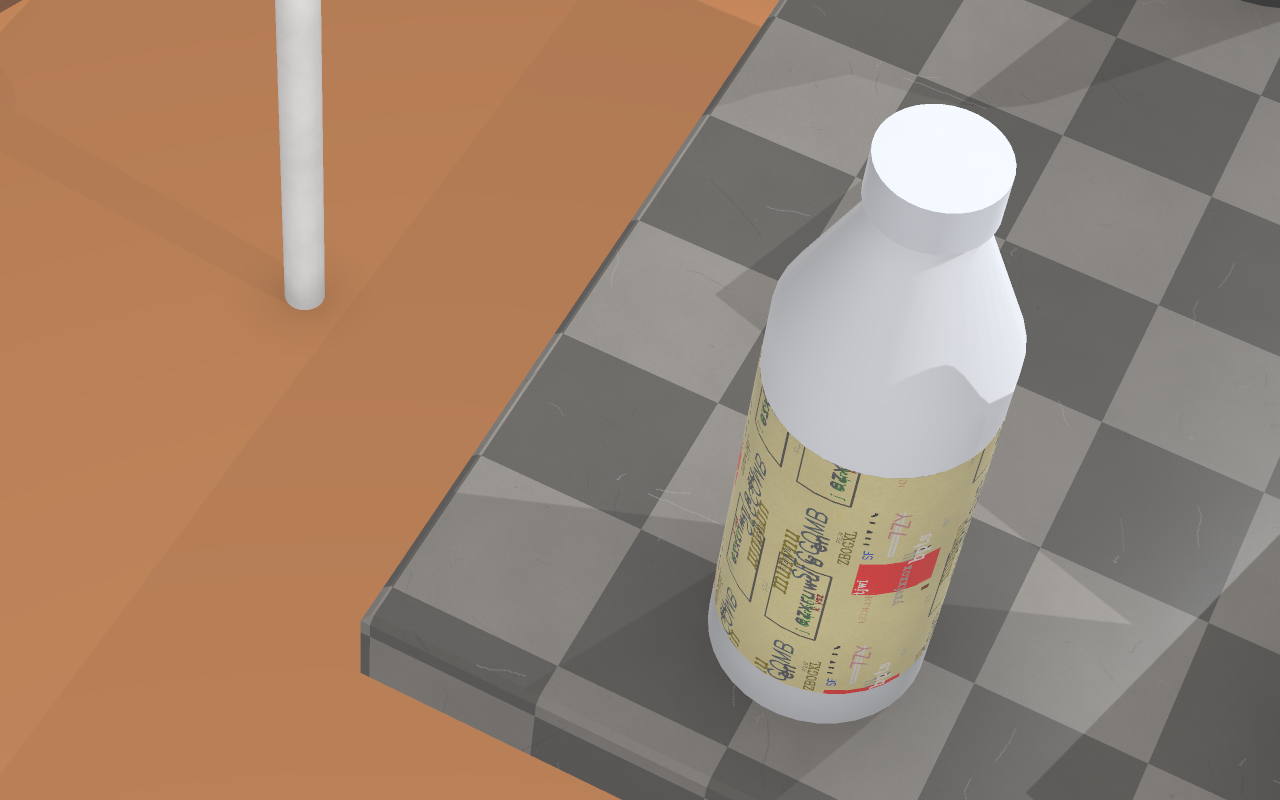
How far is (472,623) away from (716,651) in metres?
0.063

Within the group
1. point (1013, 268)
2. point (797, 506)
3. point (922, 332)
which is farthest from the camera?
point (1013, 268)

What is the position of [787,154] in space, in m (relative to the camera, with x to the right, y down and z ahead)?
(0.044, -0.073, 0.779)

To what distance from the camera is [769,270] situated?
2.466ft

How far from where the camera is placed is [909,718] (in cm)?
66.7

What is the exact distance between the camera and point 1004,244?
76.5 cm

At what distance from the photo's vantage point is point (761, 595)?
632mm

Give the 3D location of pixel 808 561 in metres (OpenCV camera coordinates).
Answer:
(0.039, 0.038, 0.610)

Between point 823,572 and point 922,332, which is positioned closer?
point 922,332

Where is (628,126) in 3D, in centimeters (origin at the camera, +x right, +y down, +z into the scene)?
(-0.9, -20.4, 196.0)

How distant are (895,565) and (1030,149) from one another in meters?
0.223

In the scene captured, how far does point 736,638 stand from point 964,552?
79 millimetres

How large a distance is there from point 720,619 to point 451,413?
1137 mm

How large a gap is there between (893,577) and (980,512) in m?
0.103

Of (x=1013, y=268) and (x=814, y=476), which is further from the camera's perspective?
(x=1013, y=268)

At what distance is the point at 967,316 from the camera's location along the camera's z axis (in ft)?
1.811

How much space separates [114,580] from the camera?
5.529 feet

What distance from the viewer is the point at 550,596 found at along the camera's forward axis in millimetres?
679

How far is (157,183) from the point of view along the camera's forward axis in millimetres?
1886

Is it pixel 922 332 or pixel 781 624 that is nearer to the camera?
pixel 922 332

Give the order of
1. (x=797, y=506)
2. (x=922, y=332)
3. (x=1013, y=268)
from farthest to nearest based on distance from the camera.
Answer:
1. (x=1013, y=268)
2. (x=797, y=506)
3. (x=922, y=332)

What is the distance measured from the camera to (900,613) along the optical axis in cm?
62.7
